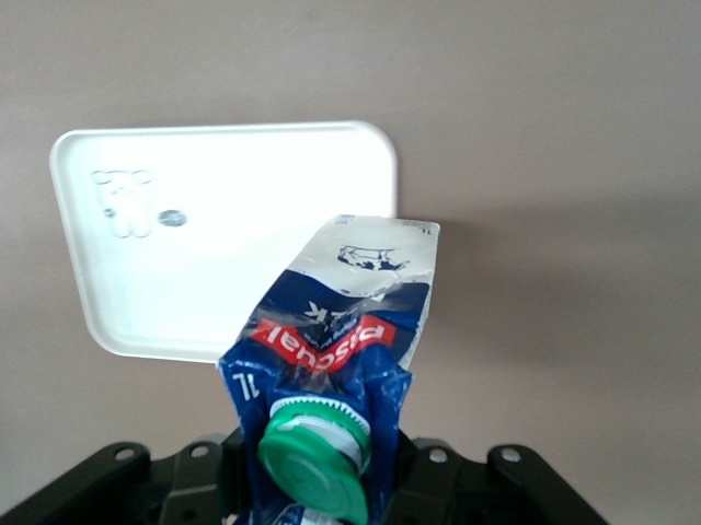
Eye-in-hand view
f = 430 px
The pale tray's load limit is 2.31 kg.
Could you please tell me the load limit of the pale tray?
The pale tray's load limit is 2.31 kg.
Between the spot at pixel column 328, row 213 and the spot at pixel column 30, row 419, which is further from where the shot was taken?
The spot at pixel column 30, row 419
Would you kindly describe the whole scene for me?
A black gripper at the bottom of the view is by a crumpled blue and white package with a round cap and a red label. Behind it, a pale tray with rounded corners and a small bear design lies on a plain, greyish-brown surface. A soft shadow falls across the surface on the right.
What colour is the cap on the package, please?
The cap is green.
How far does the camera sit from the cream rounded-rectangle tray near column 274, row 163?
0.353 meters
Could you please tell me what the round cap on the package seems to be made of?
Plastic, by the look of it.
